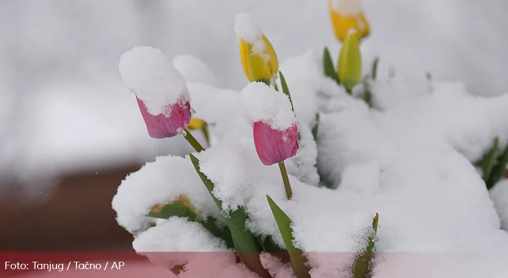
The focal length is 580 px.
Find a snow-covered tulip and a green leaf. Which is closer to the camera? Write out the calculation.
Snow-covered tulip: at (272, 126), depth ≈ 43.4 cm
Green leaf: at (192, 216), depth ≈ 53.0 cm
Compare the depths: 43.4 < 53.0
Answer: snow-covered tulip
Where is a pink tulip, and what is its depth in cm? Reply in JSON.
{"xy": [166, 122], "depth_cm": 45.9}
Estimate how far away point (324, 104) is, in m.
0.67
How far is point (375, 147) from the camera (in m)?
0.61
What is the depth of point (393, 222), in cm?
48.7
